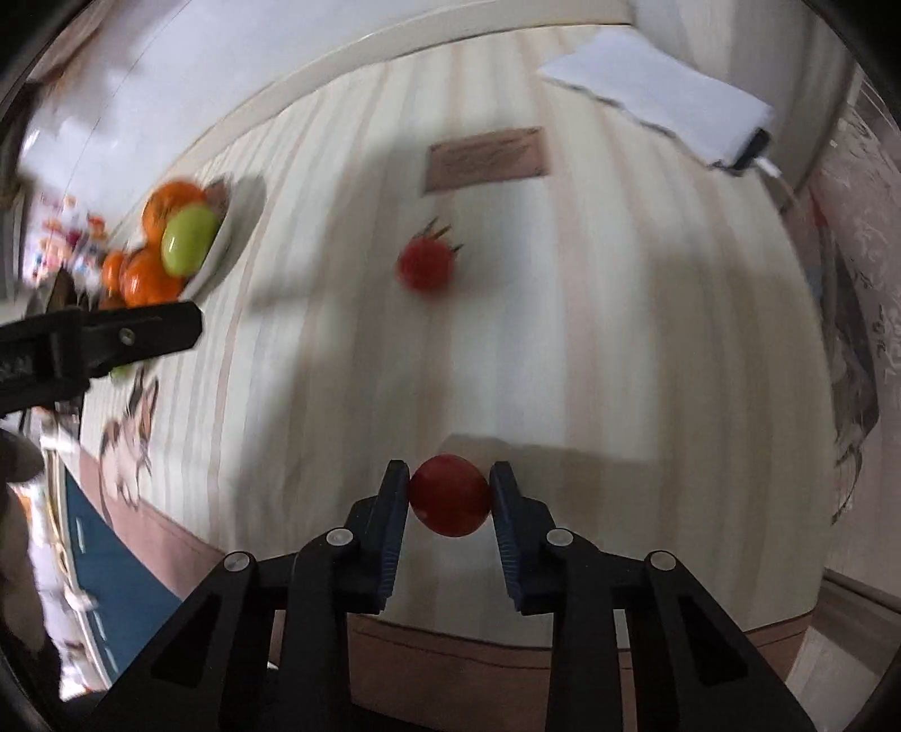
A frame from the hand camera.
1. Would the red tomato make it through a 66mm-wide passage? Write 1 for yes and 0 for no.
1
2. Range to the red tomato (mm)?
103mm
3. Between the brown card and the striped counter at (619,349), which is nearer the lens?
the striped counter
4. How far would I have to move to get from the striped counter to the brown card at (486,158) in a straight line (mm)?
135mm
